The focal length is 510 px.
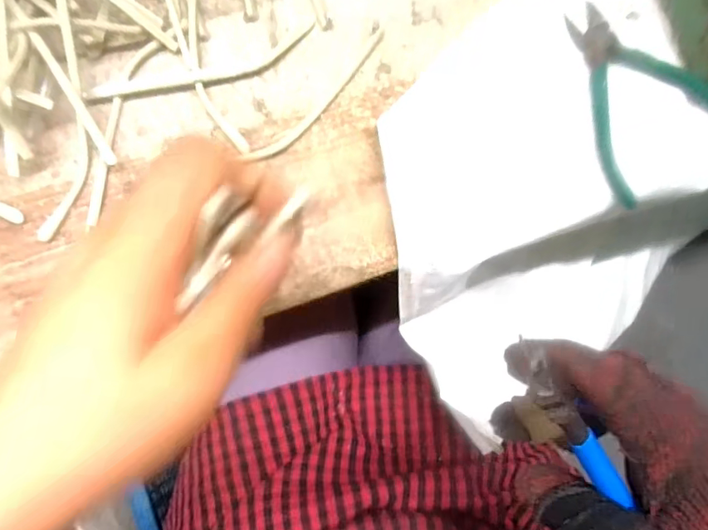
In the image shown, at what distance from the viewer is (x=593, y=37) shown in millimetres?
318

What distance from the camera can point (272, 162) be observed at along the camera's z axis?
0.308 meters

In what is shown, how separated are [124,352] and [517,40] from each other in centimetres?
29.7

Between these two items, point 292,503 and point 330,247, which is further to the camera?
point 292,503

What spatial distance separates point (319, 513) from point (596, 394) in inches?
8.73

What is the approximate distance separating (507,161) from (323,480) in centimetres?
26.0

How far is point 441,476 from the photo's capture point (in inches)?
13.97

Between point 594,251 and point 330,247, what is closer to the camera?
point 330,247

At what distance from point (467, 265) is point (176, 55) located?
0.210m

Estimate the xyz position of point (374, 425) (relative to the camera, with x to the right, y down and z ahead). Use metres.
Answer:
(0.018, 0.134, 0.411)

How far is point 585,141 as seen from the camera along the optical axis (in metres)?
0.314

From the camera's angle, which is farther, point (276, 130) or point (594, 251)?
point (594, 251)

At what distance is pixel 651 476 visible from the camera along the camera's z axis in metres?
0.187

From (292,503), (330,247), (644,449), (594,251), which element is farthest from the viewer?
(594,251)

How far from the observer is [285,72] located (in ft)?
1.052

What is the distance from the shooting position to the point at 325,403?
0.408 meters

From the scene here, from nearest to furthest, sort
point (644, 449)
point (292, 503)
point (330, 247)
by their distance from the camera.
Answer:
point (644, 449), point (330, 247), point (292, 503)

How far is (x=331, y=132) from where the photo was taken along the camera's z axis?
1.032 ft

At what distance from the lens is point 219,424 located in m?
0.385

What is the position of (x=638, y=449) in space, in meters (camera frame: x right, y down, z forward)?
(0.115, 0.075, 0.189)

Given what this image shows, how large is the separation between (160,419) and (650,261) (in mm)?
601

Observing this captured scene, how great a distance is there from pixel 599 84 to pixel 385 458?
0.308m

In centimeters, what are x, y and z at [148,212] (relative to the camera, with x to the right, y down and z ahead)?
(-5.8, -1.4, 15.2)
